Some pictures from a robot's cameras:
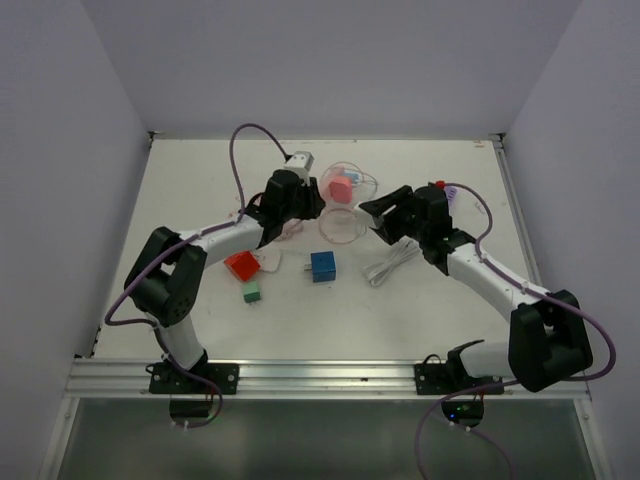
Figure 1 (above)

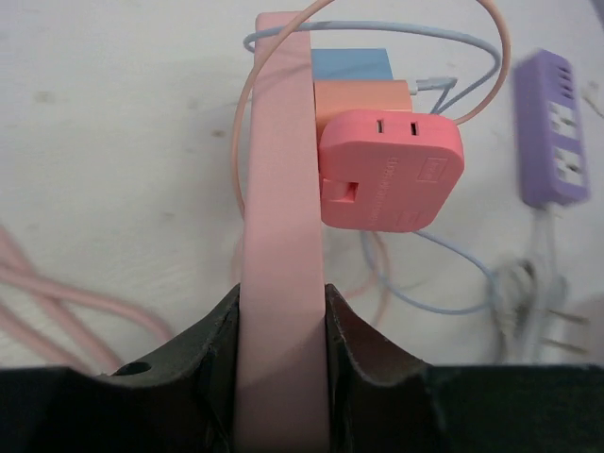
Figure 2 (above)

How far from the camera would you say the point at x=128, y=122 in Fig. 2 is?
244 millimetres
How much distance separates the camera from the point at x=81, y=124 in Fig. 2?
233 millimetres
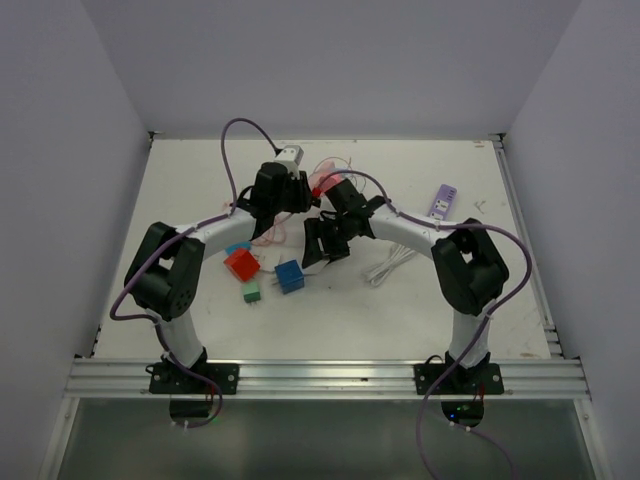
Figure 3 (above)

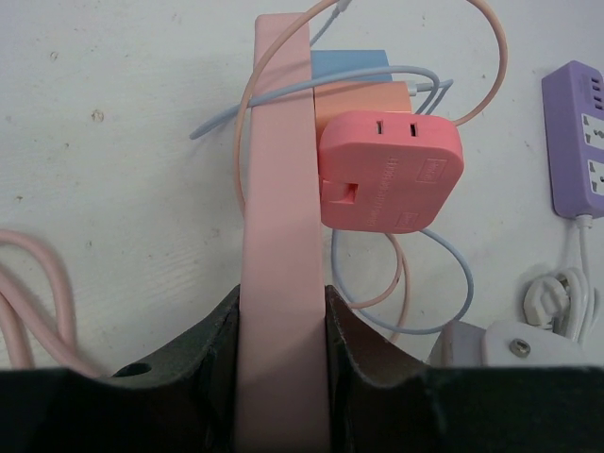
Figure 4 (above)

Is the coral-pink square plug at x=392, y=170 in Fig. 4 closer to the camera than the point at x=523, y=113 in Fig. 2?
Yep
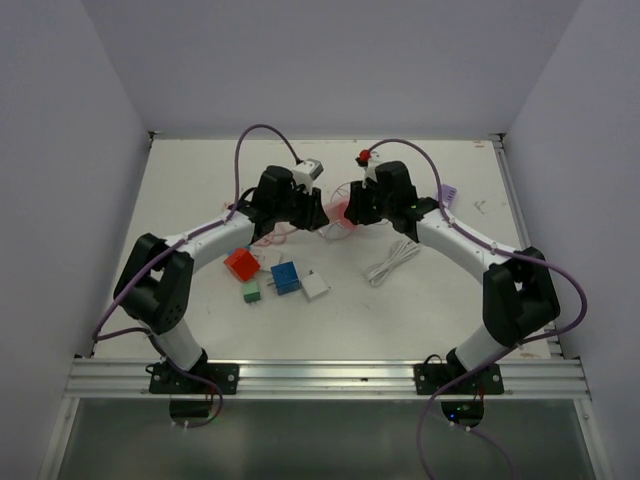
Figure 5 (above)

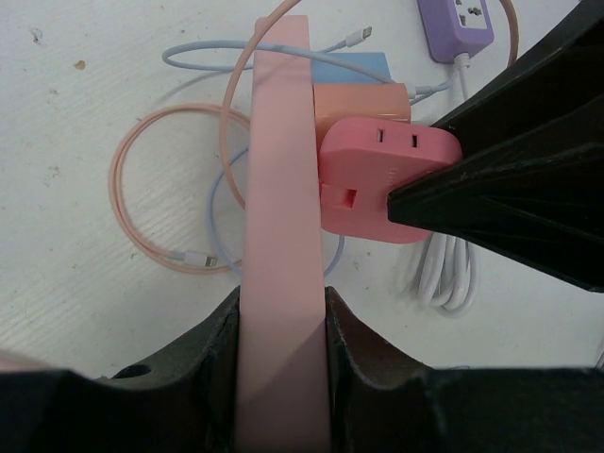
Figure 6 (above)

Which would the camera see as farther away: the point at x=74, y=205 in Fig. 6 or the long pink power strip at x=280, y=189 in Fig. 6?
The point at x=74, y=205 in Fig. 6
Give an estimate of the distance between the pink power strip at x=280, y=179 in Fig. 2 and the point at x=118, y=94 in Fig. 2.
177 millimetres
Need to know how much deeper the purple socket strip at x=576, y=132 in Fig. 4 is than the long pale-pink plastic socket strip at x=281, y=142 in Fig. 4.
205 millimetres
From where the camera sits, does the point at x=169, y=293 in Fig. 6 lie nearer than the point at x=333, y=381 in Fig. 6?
Nope
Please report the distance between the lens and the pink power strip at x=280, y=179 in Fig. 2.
134 millimetres
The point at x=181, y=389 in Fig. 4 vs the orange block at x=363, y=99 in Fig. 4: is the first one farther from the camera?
Nope
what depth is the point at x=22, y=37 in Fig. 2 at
232 millimetres
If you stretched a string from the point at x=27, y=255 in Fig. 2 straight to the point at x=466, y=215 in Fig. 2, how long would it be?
326 millimetres
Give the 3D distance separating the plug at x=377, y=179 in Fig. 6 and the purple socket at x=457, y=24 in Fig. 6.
258 millimetres
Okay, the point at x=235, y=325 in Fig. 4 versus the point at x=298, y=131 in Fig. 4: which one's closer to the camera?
The point at x=235, y=325 in Fig. 4
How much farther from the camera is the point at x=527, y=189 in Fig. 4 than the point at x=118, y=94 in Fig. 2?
107 millimetres
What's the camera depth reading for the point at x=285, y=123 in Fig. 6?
148 millimetres
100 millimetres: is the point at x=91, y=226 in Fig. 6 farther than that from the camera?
Yep
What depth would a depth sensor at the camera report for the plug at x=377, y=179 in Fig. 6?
144 millimetres
